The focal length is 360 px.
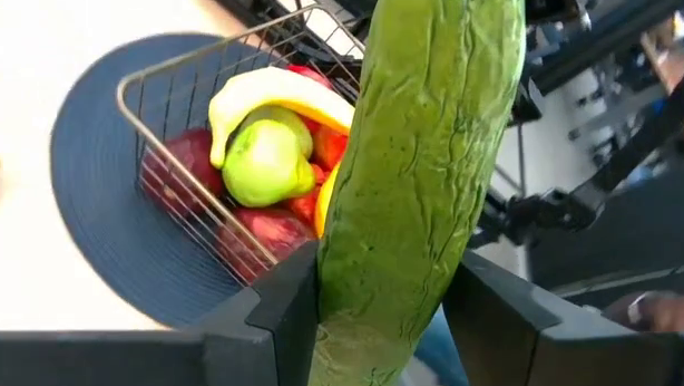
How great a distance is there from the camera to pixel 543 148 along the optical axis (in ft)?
11.165

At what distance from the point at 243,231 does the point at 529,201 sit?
58.9 centimetres

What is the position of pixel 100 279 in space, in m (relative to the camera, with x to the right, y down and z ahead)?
(-0.193, 0.069, 0.287)

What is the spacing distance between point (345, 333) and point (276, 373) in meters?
0.037

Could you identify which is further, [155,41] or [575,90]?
[575,90]

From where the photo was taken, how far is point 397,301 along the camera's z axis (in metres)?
0.091

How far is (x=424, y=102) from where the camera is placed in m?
0.071

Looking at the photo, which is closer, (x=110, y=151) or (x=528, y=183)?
(x=110, y=151)

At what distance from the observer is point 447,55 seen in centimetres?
6.7

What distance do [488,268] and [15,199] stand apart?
34.4 cm

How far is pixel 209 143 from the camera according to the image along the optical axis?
0.322 m

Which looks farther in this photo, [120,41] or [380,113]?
[120,41]

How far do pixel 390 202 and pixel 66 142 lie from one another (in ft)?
1.121

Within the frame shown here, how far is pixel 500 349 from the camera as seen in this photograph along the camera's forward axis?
6.8 centimetres

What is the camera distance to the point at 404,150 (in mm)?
75

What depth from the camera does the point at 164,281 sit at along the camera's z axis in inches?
12.20

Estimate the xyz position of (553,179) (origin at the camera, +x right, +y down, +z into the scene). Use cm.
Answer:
(192.4, -12.7, 325.5)

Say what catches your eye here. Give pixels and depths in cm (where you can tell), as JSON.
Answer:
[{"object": "wire basket", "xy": [198, 98]}, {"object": "cucumber", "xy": [426, 160], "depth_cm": 7.5}]
